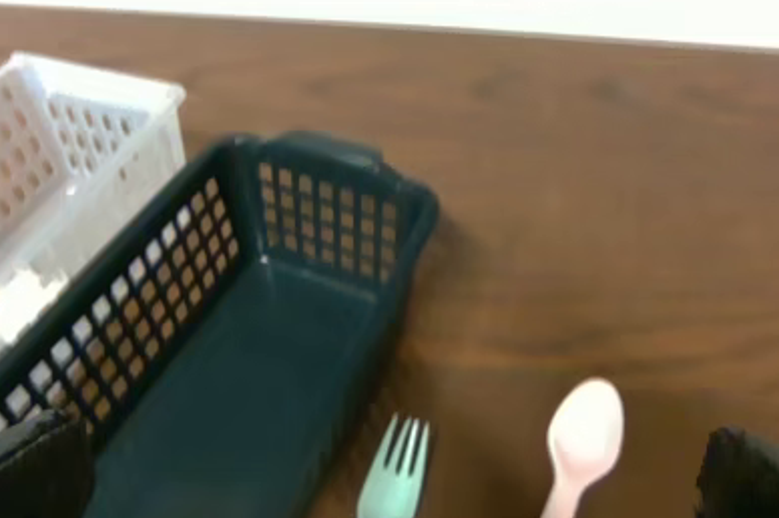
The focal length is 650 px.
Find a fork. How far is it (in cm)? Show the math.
Pixel: (392, 484)
Edge pixels: (360, 503), (413, 516)
Size in pixels = sqrt((413 - 360)^2 + (516 - 503)^2) = 55 px
Actual size: about 2.4 cm
Depth = focal length * actual size / size in pixels = 650 * 2.4 / 55 = 28.4 cm
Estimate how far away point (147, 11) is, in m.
0.604
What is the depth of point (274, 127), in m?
0.485
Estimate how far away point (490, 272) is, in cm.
38.9
